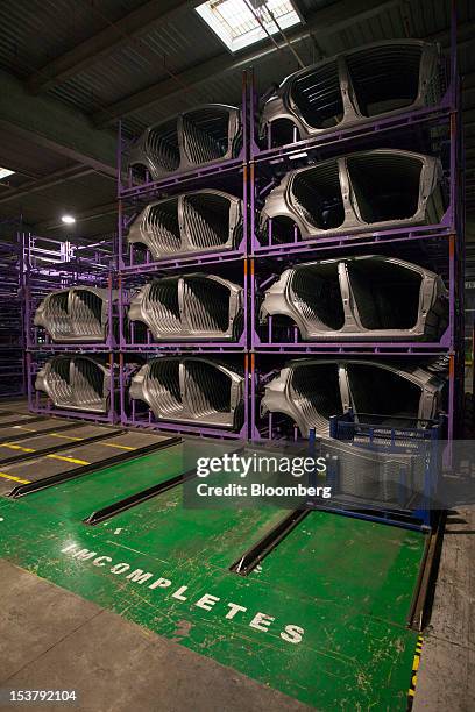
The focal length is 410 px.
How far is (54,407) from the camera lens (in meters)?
9.31

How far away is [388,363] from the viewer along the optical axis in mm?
5242

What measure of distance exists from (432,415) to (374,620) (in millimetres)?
2907

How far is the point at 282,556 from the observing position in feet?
10.2

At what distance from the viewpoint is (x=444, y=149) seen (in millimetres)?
6105

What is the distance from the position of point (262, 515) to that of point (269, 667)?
1.84 m

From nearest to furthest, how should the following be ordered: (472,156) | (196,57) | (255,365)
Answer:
(255,365), (196,57), (472,156)

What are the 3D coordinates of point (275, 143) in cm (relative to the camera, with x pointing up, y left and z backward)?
(348, -62, -667)

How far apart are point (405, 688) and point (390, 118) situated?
563 cm

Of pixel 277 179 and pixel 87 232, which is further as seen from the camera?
pixel 87 232

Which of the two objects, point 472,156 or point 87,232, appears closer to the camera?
point 472,156

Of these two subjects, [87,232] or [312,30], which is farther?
[87,232]

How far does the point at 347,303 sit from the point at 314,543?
3067 mm

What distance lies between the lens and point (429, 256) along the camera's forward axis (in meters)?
5.97

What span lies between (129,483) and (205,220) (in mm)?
4779

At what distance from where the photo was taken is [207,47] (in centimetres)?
733

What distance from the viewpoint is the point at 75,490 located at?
452 centimetres

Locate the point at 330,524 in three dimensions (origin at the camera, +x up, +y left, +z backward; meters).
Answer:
(-1.50, -0.82, -3.63)

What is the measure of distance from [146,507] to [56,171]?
11.7 meters

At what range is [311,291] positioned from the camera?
6.34 meters

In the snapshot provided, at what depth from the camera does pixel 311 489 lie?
3.96m

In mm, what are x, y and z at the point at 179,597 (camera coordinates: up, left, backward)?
(-1542, 368, -2600)

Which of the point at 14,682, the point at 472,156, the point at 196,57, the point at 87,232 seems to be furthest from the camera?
the point at 87,232
